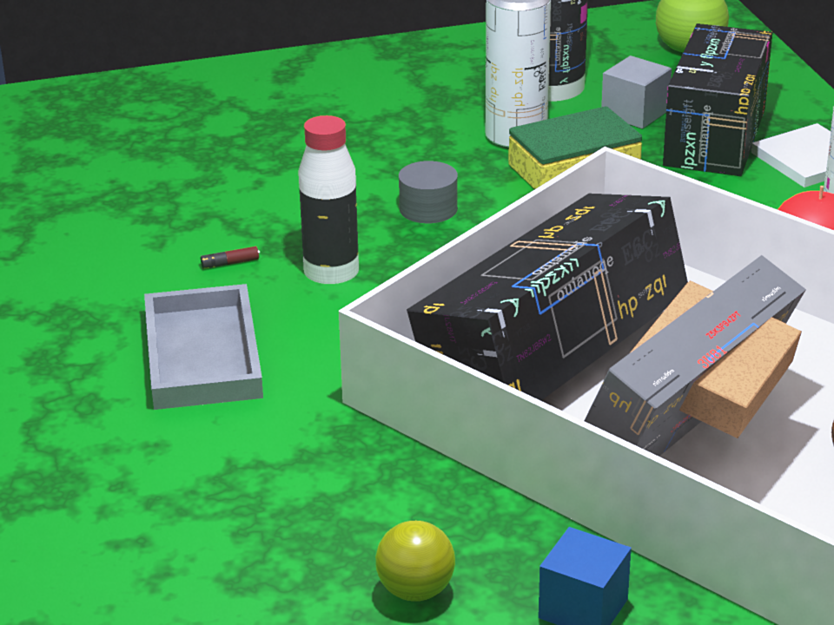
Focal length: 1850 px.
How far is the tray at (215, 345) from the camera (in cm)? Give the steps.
Physical span ~ 7.5 cm
Edge pixels: (148, 352), (256, 341)
Span in pixels = sqrt((256 - 148)**2 + (352 - 341)**2) = 109 px
Depth = focal length * physical span / span in pixels = 1850 * 7.5 / 109 = 127.3 cm
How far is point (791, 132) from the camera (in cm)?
157.3
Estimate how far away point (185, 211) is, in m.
1.493
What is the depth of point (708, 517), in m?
1.078
